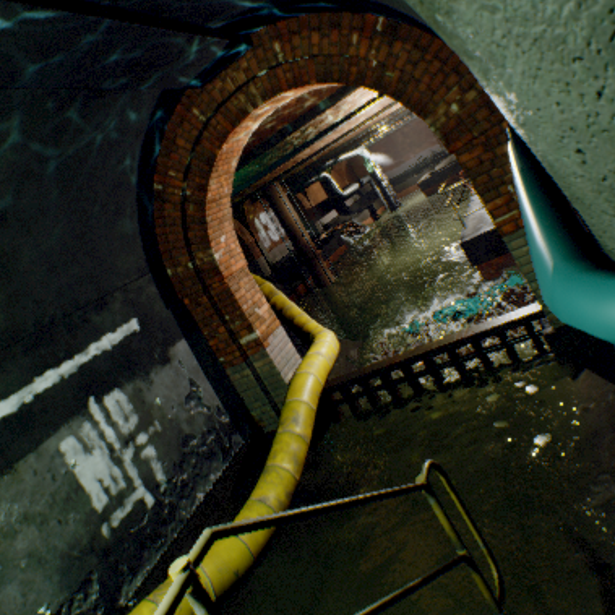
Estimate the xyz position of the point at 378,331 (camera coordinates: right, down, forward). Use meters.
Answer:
(3.64, 1.13, 28.27)

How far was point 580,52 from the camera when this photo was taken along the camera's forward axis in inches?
24.8

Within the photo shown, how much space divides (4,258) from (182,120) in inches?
103

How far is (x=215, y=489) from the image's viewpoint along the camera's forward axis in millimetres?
6096

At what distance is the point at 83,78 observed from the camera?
3813mm

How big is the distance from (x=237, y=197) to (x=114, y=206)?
55.6ft

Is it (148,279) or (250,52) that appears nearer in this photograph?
(250,52)

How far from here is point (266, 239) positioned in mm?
30520

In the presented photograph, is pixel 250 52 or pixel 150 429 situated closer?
pixel 250 52

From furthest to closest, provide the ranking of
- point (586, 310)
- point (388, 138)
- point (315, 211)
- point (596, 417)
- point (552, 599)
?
1. point (388, 138)
2. point (315, 211)
3. point (596, 417)
4. point (552, 599)
5. point (586, 310)

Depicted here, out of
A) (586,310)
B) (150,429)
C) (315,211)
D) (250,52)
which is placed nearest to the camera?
(586,310)

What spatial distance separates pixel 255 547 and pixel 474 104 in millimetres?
4689

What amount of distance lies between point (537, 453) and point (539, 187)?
12.3ft

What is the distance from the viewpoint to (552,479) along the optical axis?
441 cm

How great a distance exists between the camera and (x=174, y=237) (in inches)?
258

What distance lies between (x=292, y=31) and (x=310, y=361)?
410 centimetres

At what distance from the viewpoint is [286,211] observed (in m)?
24.8

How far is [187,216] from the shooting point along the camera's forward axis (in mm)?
6516

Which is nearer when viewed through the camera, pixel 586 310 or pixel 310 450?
pixel 586 310

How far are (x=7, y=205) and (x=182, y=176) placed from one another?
7.60ft

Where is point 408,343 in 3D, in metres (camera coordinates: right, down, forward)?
(1.68, 0.56, 9.22)

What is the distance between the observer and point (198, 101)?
226 inches

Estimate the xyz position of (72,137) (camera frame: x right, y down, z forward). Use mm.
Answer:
(-2222, -1609, 4564)
